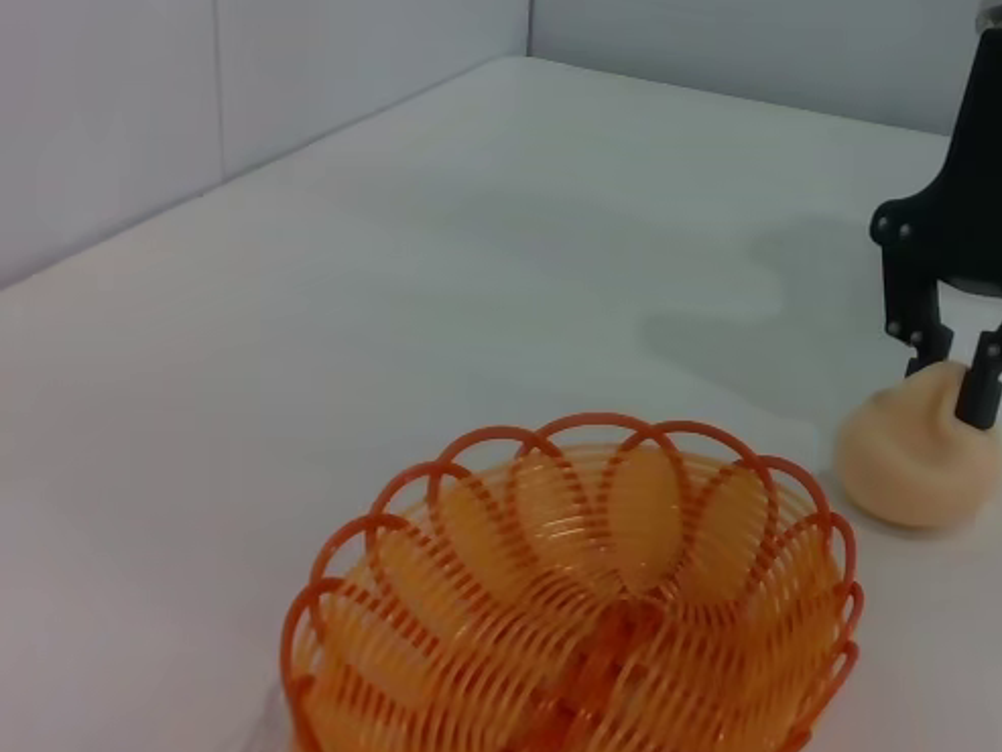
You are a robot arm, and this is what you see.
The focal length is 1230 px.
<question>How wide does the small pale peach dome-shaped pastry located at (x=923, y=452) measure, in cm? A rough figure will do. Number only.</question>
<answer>5</answer>
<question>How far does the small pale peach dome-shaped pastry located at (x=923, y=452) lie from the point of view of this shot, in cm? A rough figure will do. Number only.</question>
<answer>44</answer>
